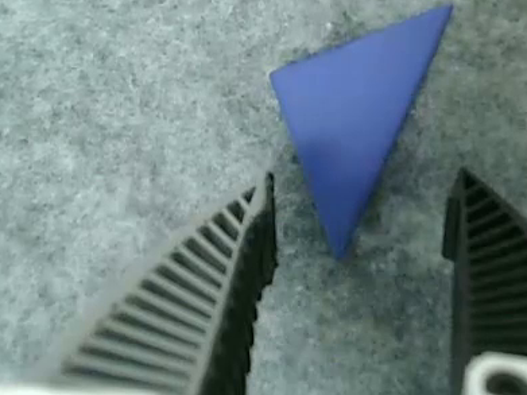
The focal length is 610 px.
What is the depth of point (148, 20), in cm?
13.6
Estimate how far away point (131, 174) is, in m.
0.13
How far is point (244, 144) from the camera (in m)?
0.13
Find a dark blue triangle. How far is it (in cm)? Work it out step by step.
Location: (355, 111)
Edge pixels: (271, 75), (399, 133)
Span in pixels = √((399 - 271)² + (133 - 75)²) = 141 px
Actual span ≈ 2.9 cm
Depth = focal length · actual span / span in pixels = 610 · 2.9 / 141 = 12.5 cm
